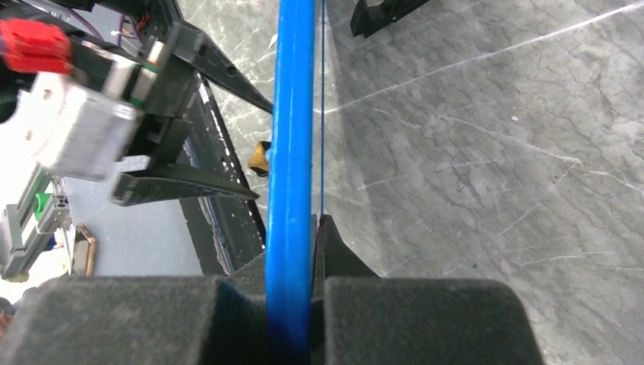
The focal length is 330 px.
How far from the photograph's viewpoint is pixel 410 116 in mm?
265

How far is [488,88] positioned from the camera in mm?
232

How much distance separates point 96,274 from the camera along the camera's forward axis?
0.609 m

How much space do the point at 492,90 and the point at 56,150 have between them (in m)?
0.253

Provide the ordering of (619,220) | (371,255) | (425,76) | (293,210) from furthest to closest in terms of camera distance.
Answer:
1. (371,255)
2. (425,76)
3. (619,220)
4. (293,210)

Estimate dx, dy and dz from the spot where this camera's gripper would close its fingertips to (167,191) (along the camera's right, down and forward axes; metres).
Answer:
(-0.108, -0.011, 0.083)

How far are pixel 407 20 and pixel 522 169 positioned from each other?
0.148 meters

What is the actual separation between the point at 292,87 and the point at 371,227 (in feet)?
0.734

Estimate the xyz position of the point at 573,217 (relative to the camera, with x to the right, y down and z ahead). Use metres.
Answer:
(0.153, 0.023, 0.203)

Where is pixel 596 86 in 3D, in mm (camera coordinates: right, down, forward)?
(163, -57, 198)

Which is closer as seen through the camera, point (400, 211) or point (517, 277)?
point (517, 277)

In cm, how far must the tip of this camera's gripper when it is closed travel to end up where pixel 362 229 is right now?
14.6

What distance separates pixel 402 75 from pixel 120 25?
0.524m

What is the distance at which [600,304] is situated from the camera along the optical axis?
0.639ft

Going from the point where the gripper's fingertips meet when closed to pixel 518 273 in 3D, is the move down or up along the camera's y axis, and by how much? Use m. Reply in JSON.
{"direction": "down", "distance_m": 0.043}

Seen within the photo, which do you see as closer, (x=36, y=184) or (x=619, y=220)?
(x=619, y=220)

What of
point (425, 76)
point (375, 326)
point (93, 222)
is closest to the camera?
point (375, 326)

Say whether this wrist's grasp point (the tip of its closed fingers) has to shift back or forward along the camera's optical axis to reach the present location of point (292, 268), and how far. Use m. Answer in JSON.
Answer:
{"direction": "back", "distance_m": 0.085}

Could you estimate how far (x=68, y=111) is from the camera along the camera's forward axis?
5.36 inches

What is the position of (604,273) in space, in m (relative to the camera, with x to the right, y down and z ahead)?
(0.165, 0.055, 0.194)

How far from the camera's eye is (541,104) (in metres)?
0.214

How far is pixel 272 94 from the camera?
35.5 cm

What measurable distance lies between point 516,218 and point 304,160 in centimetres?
20.3

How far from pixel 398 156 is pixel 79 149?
21.0 centimetres

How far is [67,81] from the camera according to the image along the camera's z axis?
14.0 centimetres

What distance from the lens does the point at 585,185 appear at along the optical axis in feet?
0.656

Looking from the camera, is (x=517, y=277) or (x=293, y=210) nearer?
(x=293, y=210)
